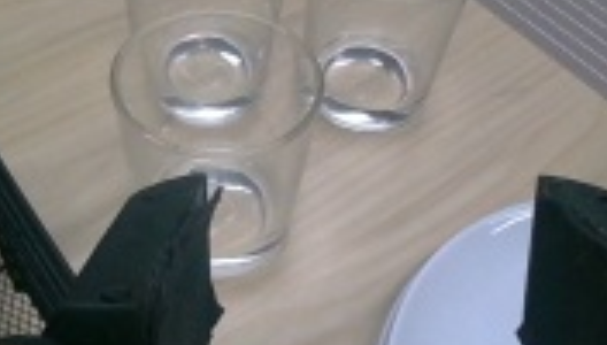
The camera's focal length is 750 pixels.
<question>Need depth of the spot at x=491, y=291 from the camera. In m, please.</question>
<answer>In camera coordinates, the spot at x=491, y=291 has a depth of 0.303 m.</answer>
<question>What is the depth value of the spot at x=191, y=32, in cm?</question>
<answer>Along the camera's viewing axis, the spot at x=191, y=32 is 28.7 cm out.</answer>
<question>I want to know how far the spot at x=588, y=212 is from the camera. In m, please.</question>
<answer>Seen from the camera, the spot at x=588, y=212 lies at a depth of 0.093 m.</answer>
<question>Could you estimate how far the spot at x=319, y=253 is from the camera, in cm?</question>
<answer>From the lens, the spot at x=319, y=253 is about 32.1 cm away.</answer>
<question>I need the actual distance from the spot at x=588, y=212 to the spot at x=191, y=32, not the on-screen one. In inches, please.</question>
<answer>The estimated distance from the spot at x=191, y=32 to the spot at x=588, y=212 is 8.6 in.</answer>
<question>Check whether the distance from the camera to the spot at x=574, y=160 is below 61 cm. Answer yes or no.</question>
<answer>yes</answer>
